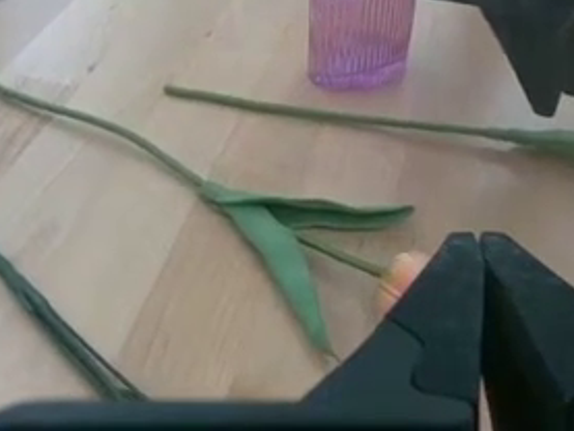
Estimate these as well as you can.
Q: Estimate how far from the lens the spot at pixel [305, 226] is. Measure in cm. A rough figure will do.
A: Roughly 32 cm
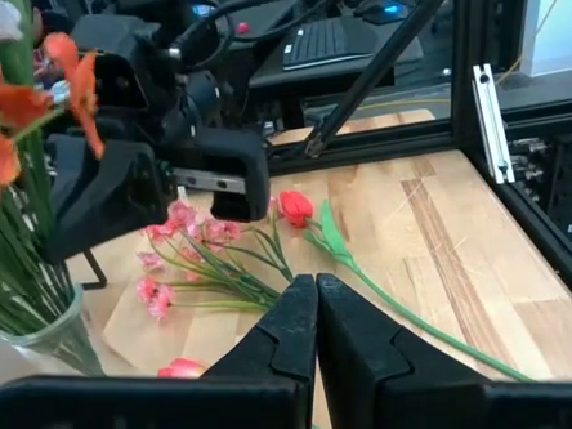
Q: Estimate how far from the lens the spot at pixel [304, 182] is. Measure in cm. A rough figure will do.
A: Roughly 59 cm
